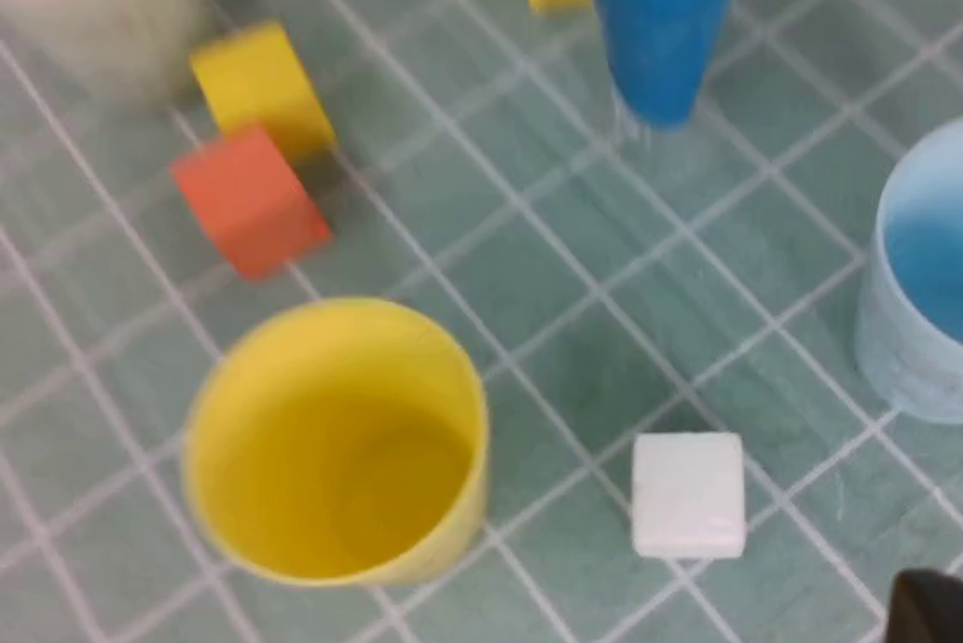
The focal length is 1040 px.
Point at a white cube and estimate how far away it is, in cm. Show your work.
Pixel: (686, 473)
Opposite edges: (689, 433), (689, 557)
Span in the image = 557 - 433 = 124 px
Actual span ≈ 3.8 cm
Distance from the camera = focal length * actual span / span in the image = 1040 * 3.8 / 124 = 31.9 cm
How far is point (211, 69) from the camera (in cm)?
37.8
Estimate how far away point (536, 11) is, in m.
0.425
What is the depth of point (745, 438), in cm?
35.3
